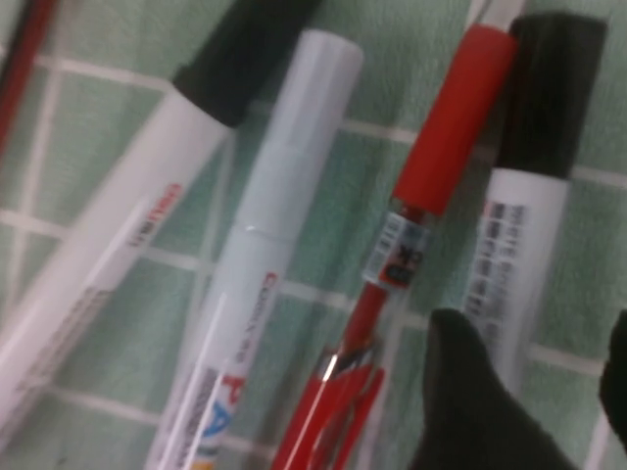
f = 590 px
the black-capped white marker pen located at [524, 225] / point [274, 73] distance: 69mm
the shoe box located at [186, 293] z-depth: shoe box not visible
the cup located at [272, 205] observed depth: cup not visible
